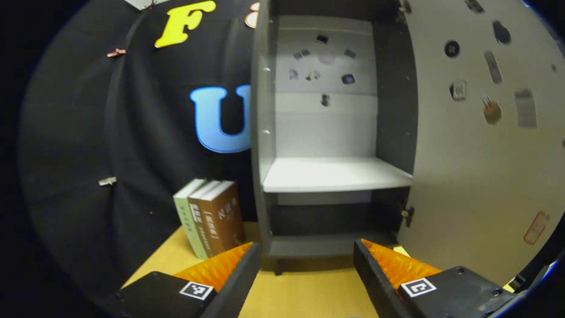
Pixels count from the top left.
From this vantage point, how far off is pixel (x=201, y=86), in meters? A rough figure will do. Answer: Around 0.75 m.
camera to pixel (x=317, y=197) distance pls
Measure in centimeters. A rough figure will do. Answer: Around 68 cm.
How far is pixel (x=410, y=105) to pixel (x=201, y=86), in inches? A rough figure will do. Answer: Around 31 in.
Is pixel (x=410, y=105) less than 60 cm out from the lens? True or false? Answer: True.
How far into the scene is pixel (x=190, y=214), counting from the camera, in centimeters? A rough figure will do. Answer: Around 49 cm.
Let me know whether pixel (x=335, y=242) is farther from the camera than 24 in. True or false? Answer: False.
